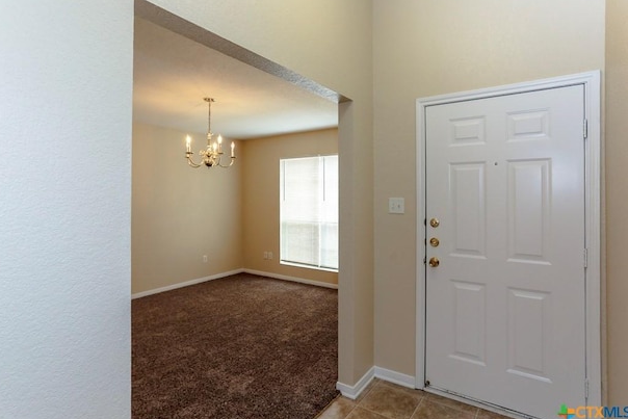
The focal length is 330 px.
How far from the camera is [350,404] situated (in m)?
2.17

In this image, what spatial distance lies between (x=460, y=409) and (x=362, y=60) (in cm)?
245

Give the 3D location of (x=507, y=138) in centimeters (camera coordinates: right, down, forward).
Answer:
(119, -44, 203)

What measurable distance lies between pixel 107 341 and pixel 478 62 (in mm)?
2453

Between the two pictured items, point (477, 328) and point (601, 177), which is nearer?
point (601, 177)

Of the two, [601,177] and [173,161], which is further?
[173,161]

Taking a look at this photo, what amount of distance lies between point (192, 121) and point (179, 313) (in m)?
2.57

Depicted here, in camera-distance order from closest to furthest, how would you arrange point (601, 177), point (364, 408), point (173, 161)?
point (601, 177) < point (364, 408) < point (173, 161)

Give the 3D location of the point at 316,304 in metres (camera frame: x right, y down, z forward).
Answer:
(0.03, 1.26, 4.36)

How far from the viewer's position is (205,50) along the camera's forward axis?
2493 millimetres

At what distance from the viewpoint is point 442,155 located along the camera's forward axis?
2.23 m

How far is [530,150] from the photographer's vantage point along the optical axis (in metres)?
1.97

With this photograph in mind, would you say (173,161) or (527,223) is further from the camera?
(173,161)

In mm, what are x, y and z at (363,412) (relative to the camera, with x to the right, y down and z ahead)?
(315, 1300, 2094)

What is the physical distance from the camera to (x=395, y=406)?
2.16 metres

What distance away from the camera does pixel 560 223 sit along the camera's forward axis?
1906 millimetres

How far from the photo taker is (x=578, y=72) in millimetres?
1853

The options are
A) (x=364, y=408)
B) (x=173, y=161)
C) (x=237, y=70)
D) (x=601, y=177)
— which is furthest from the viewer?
(x=173, y=161)

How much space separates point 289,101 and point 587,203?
2.88 metres

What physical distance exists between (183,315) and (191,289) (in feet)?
3.84

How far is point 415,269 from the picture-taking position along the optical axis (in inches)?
92.0

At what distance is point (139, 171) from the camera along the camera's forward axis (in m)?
4.63

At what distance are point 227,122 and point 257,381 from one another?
136 inches
